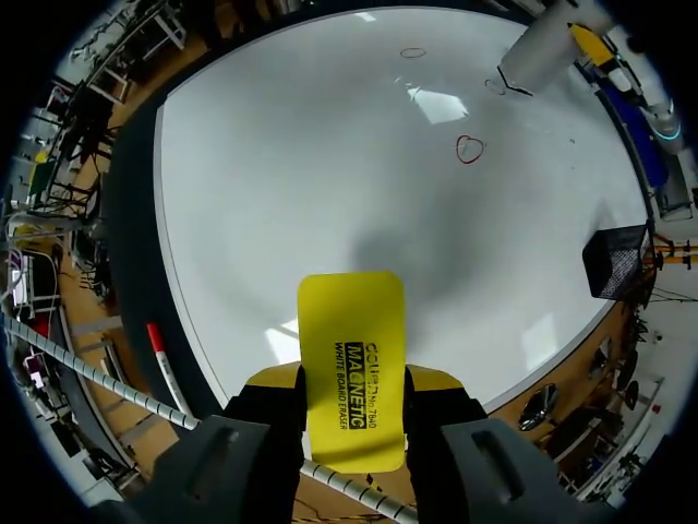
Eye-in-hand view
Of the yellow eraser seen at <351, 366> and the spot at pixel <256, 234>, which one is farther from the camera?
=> the spot at pixel <256, 234>
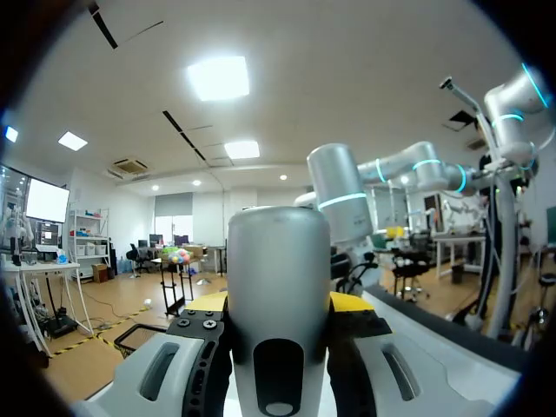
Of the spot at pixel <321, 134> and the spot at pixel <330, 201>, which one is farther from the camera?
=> the spot at pixel <321, 134>
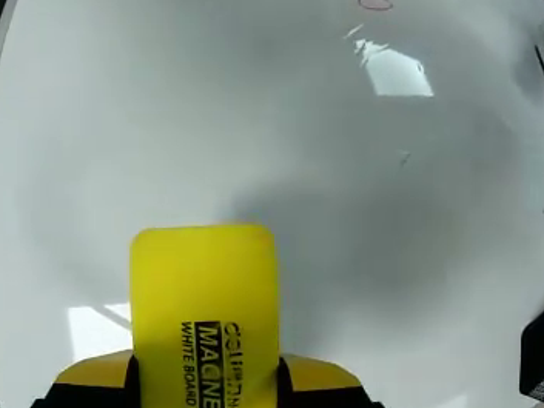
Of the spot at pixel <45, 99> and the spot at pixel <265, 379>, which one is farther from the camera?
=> the spot at pixel <45, 99>
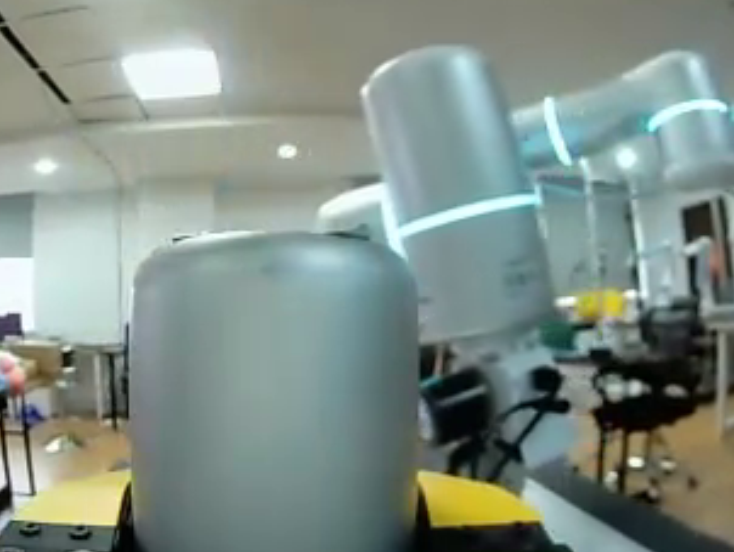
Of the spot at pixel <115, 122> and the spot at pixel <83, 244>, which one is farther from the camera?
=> the spot at pixel <83, 244>
